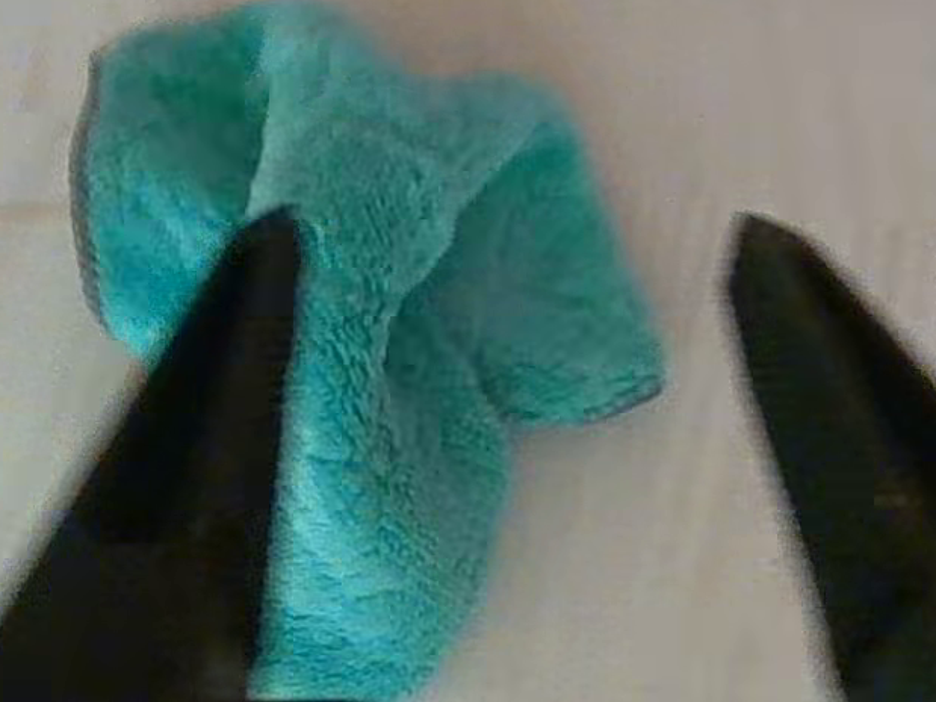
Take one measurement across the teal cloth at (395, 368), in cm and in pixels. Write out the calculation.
Physical size ≈ 15.7 cm
Endpoints: (246, 6), (483, 581)
Apparent size = sqrt((483 - 246)^2 + (581 - 6)^2) = 622 px
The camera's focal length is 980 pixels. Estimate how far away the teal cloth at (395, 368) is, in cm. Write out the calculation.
Depth = focal length * physical size / apparent size = 980 * 15.7 / 622 = 24.7 cm
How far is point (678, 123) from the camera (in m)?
0.274
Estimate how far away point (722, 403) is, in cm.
25.4
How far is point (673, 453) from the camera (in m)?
0.252
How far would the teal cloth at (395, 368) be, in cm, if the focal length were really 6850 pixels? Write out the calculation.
Depth = focal length * physical size / apparent size = 6850 * 15.7 / 622 = 172.9 cm
